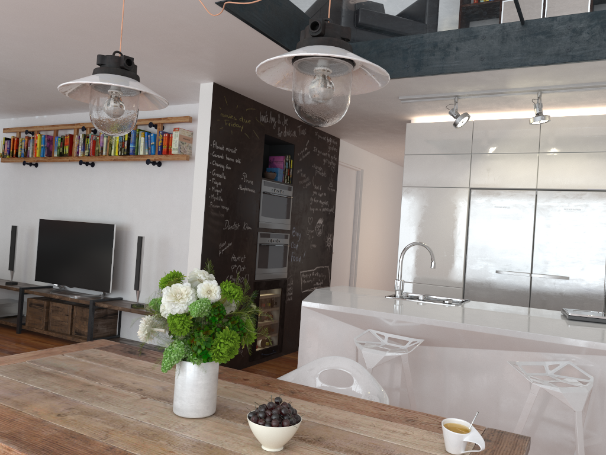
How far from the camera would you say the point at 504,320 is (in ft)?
9.86

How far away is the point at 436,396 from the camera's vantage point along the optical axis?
3040mm

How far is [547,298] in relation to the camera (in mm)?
4439

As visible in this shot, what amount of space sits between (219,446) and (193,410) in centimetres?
21

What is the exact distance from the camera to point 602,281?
4247 mm

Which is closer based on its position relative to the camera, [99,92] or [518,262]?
[99,92]

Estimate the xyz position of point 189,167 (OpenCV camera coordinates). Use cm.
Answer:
(-112, -59, 515)

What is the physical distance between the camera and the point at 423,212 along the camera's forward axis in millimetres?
4978

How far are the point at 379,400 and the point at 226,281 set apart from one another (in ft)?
3.55

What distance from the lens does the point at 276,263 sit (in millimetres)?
5333

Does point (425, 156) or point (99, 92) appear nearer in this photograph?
point (99, 92)

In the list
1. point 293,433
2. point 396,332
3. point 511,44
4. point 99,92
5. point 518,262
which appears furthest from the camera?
point 518,262

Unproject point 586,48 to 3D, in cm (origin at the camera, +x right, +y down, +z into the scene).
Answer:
(177, -111, 328)

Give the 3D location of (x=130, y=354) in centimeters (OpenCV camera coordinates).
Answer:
(-75, 55, 227)

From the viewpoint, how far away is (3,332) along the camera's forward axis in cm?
579

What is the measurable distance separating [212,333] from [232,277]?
3204mm

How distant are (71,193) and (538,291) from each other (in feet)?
16.4

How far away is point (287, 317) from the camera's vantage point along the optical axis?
5.60 m

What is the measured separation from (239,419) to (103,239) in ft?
14.1

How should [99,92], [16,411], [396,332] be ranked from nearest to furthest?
[16,411] < [99,92] < [396,332]

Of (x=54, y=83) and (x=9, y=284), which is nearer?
(x=54, y=83)

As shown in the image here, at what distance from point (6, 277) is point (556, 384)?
20.6 ft

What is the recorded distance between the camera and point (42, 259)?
5889 mm
